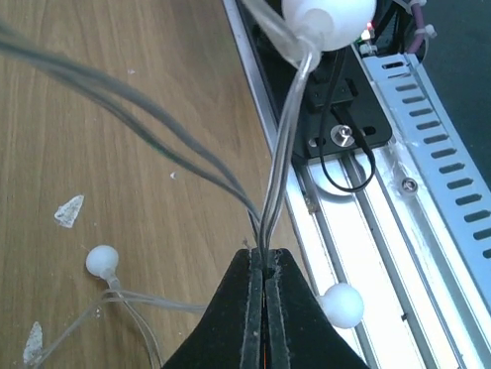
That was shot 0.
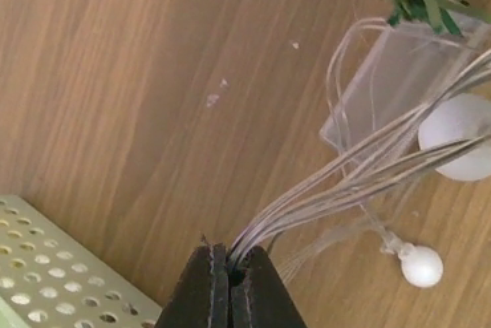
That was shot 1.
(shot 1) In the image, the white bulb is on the right.
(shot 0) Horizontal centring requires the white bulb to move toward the left.
